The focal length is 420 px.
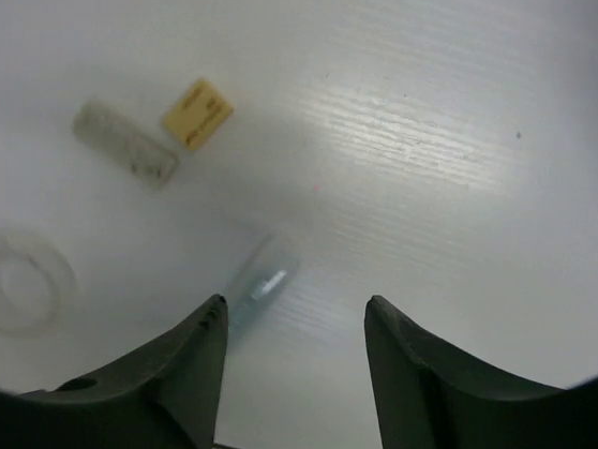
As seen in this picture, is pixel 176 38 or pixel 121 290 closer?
pixel 176 38

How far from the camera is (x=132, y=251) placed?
241mm

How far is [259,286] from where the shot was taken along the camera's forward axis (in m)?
0.244

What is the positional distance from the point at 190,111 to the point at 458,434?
0.198m

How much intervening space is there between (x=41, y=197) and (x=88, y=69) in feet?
0.248

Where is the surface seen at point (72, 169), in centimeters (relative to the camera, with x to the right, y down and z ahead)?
(-12.5, -3.0, 23.2)

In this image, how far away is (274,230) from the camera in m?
0.238

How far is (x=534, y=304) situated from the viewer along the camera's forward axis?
24.5 cm

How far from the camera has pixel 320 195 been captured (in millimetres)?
234

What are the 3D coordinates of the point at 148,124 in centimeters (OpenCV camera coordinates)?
(-8.0, -5.3, 22.7)

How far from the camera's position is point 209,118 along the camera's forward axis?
219 millimetres

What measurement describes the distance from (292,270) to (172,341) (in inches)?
5.75

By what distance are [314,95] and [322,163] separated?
3.5cm

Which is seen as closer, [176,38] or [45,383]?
[176,38]

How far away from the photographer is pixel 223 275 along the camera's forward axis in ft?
0.797

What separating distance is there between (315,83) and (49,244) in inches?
6.89

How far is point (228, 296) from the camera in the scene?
245 mm

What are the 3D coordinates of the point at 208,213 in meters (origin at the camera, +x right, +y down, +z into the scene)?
(-0.051, -0.006, 0.236)

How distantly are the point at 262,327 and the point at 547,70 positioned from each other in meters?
0.210

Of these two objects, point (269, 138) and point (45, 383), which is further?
point (45, 383)

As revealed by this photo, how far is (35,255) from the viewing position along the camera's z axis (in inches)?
9.51
